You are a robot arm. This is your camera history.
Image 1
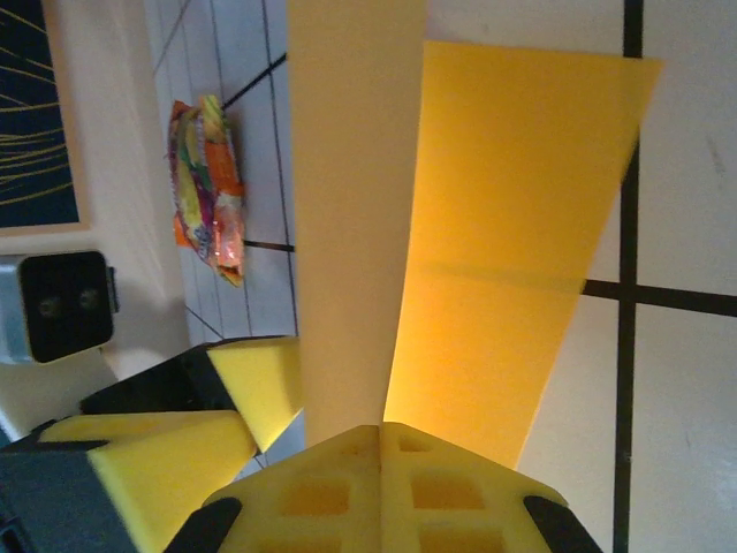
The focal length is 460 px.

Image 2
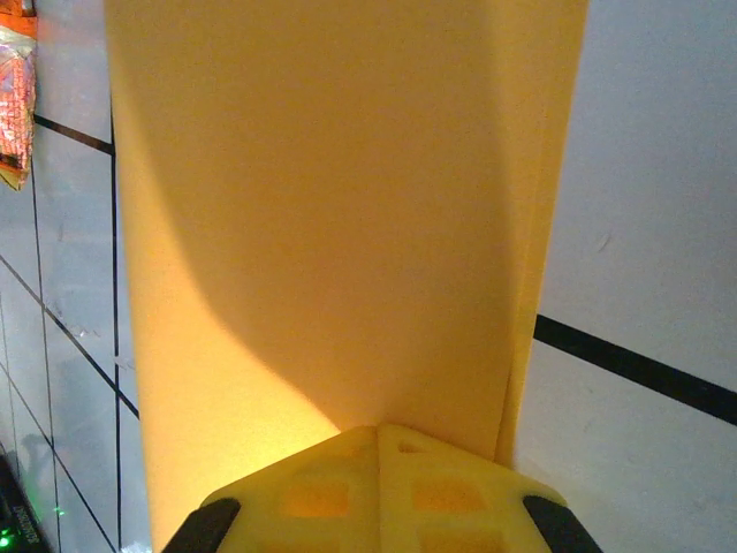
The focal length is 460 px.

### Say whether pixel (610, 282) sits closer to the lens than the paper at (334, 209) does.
Yes.

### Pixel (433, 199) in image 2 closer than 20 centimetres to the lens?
Yes.

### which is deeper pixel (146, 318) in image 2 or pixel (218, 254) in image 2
Pixel (146, 318) in image 2.

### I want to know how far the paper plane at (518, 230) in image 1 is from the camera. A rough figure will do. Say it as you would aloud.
Twelve centimetres.

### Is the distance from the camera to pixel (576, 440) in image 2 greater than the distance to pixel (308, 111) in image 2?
No.

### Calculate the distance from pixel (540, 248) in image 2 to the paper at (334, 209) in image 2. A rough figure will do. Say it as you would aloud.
Four centimetres.

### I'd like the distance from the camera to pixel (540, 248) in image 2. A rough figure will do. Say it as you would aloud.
Seven centimetres.

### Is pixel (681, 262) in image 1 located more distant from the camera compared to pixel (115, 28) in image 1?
No.

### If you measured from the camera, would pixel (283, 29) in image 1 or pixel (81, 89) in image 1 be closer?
Pixel (283, 29) in image 1.

